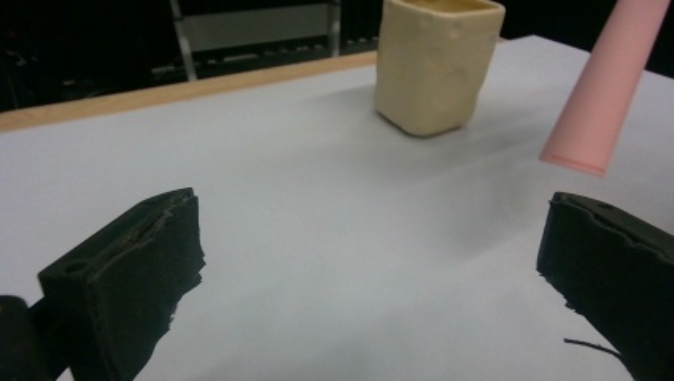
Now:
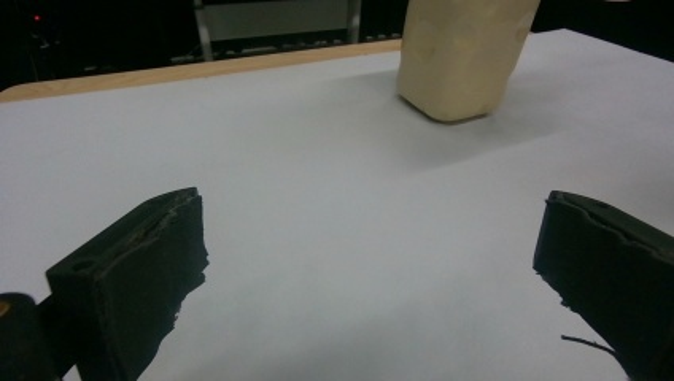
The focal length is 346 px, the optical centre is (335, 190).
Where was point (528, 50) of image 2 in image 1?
[497, 60]
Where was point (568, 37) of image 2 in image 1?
[537, 44]
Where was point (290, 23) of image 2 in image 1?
[270, 31]
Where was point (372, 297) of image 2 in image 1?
[355, 312]
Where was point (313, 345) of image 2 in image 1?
[302, 361]
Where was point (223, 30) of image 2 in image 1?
[204, 40]
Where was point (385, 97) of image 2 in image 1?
[364, 113]
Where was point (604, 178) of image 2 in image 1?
[569, 185]
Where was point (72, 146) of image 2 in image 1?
[61, 177]
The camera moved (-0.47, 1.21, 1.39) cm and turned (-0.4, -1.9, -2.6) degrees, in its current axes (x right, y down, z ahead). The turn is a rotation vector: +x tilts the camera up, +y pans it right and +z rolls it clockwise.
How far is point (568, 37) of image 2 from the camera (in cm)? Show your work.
In image 1: (537, 44)
Lens distortion: small
Corrected for the turn = (537, 44) rotated by (0.4, 1.9, 2.6) degrees = (560, 48)
Disparity in y = 48 - 37 = 11 px
Pixels from centre = 48 - 190 = -142 px
Depth = (focal length × move down - pixels from centre × move ahead) / disparity = (346 × 1.21 - (-142) × 1.39) / 11 = (418.66 - (-197.38)) / 11 = 616.04 / 11 = 56.0 cm
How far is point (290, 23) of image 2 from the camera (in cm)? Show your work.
In image 1: (270, 31)
Lens distortion: small
Corrected for the turn = (270, 31) rotated by (0.4, 1.9, 2.6) degrees = (289, 26)
Disparity in y = 26 - 23 = 3 px, too small to triangulate
Depth by eye ≈ 167.8 cm
